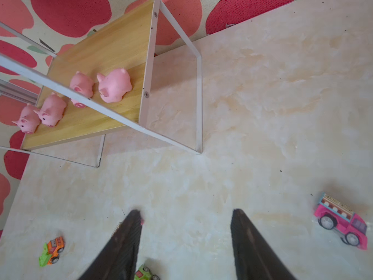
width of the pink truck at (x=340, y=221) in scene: 2.7 cm
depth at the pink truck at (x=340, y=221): 19.7 cm
